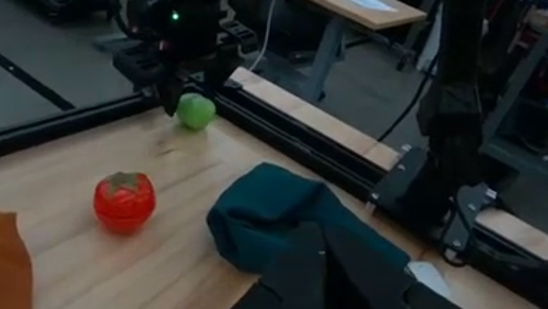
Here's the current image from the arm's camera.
the point at (365,176) observed depth (mm): 628
the point at (41,227) observed depth (mm): 409
the point at (215,188) observed depth (mm): 533
the point at (163,45) observed depth (mm): 539
the point at (462,283) observed depth (mm): 519
the point at (296,155) observed depth (mm): 638
est. distance the point at (215,188) to the point at (469,296) (mm): 305
depth of the point at (469,296) (mm): 502
